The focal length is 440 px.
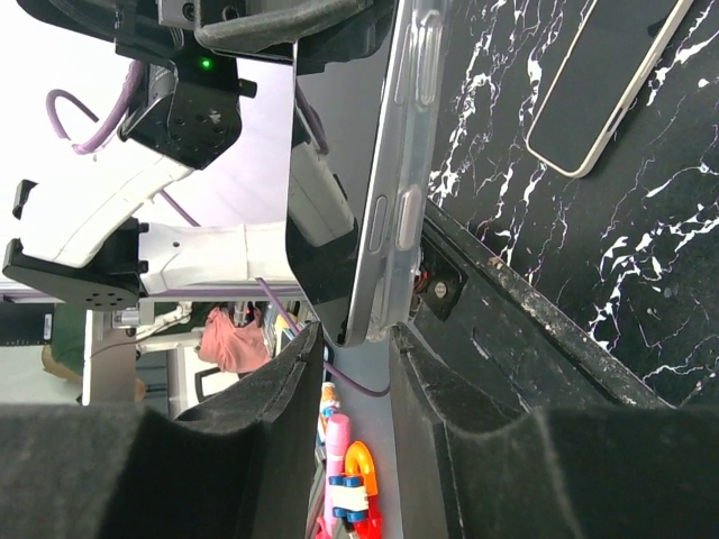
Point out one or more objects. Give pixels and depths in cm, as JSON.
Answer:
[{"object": "dark screen", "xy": [335, 168], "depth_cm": 13.7}, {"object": "case", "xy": [402, 145], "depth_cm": 11.0}]

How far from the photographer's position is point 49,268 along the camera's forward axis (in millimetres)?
383

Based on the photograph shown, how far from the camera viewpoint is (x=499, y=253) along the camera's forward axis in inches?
18.02

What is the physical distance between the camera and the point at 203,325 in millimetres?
1474

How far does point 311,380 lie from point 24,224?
14.97 inches

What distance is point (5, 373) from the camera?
2842 millimetres

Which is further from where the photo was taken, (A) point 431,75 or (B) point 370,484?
(B) point 370,484

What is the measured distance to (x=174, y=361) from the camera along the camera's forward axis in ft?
9.348

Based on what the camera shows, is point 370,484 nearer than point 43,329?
Yes

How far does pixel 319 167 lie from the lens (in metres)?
0.149

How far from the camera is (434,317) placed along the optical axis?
56.1cm

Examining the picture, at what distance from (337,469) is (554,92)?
65.0 centimetres

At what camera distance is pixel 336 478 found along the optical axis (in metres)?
0.731

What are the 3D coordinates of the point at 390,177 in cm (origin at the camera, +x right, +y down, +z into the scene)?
(0.8, -2.5, 11.4)

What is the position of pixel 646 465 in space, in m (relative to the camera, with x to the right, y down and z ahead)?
(0.021, 0.014, 0.032)

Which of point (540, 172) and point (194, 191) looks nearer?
point (540, 172)

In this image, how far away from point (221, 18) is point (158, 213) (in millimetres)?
602

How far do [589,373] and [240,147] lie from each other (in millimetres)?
609
